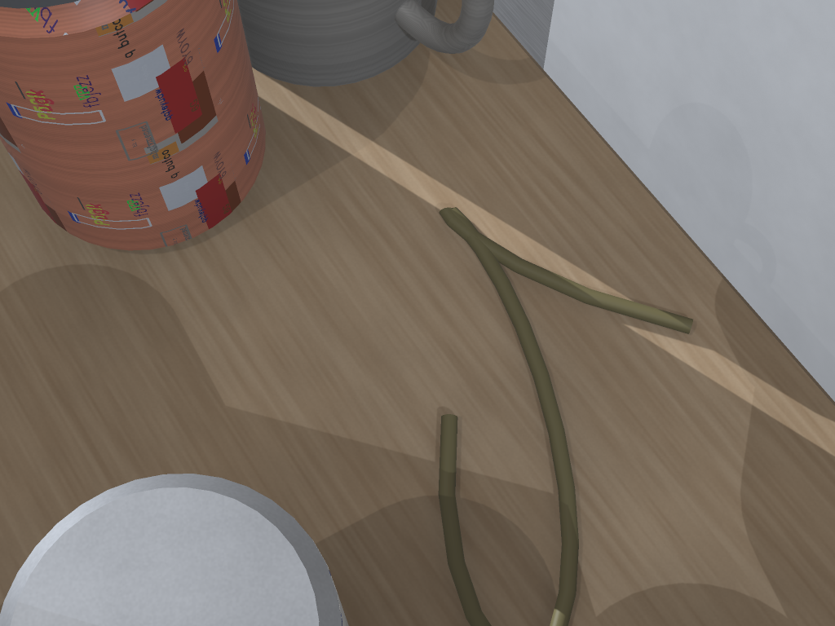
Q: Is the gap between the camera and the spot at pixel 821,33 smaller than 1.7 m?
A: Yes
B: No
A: A
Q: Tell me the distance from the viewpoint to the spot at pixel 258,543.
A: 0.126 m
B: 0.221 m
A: B
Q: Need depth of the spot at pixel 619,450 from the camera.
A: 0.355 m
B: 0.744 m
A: A
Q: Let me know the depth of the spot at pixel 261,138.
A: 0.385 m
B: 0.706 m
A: A
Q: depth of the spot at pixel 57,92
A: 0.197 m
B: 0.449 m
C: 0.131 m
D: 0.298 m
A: D
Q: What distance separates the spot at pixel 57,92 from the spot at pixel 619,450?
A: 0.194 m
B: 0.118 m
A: A
